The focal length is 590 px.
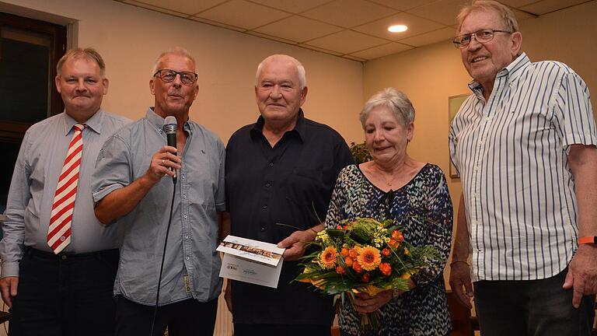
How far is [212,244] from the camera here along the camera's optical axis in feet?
7.85

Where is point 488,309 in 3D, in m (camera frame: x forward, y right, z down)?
(2.06, 0.66, 0.49)

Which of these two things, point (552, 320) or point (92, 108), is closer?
point (552, 320)

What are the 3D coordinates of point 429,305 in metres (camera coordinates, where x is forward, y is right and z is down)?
(2.08, 0.46, 0.48)

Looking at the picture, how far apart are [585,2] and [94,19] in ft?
13.8

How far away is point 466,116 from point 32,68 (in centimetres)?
380

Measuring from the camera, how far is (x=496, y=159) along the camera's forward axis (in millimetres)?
1998

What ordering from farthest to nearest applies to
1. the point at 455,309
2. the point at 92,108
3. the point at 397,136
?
the point at 455,309 → the point at 92,108 → the point at 397,136

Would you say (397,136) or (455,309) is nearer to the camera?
(397,136)

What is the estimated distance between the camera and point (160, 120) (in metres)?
2.38

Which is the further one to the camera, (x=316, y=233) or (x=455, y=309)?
(x=455, y=309)

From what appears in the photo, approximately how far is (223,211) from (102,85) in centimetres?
84

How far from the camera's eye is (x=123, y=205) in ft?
7.16

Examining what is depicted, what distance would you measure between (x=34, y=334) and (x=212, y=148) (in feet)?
3.52

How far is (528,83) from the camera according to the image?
6.63 ft

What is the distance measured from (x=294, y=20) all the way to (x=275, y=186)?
348cm

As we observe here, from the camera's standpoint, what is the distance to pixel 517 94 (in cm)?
203

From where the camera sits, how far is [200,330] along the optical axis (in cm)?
231

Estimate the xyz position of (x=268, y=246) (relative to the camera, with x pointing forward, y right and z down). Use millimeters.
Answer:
(2168, -110, 287)

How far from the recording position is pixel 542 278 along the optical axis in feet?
6.19

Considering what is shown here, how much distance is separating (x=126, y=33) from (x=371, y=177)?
3558mm

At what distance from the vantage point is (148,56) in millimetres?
5207

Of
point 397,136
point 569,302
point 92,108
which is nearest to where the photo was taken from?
point 569,302
